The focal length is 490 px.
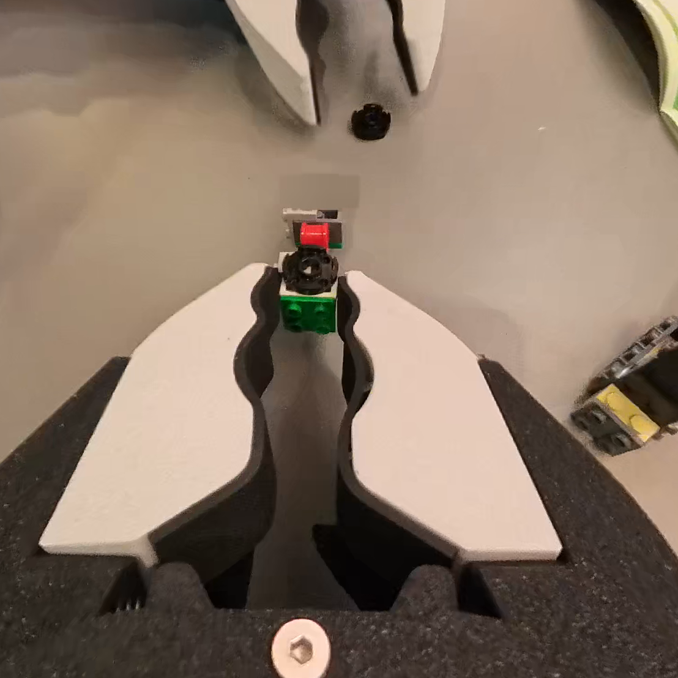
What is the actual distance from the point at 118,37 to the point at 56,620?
262 mm

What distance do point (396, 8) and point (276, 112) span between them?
62 millimetres

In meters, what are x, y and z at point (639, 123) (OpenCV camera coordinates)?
(0.118, -0.086, 0.198)

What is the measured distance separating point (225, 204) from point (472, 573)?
0.163 meters

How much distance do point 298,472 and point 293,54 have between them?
147 millimetres

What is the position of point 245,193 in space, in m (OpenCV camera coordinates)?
(-0.038, -0.059, 0.192)

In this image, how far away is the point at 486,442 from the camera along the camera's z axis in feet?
0.263

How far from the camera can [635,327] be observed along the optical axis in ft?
0.549

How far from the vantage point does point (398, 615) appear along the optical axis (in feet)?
0.182

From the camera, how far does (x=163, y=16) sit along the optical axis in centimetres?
23.2

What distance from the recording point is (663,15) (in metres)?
0.193

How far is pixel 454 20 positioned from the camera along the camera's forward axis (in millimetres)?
224

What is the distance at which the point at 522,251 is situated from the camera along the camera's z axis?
0.179 m

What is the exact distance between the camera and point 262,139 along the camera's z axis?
0.202 m

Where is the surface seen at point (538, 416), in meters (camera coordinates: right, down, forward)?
(0.033, 0.012, 0.085)

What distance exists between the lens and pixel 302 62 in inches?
6.92
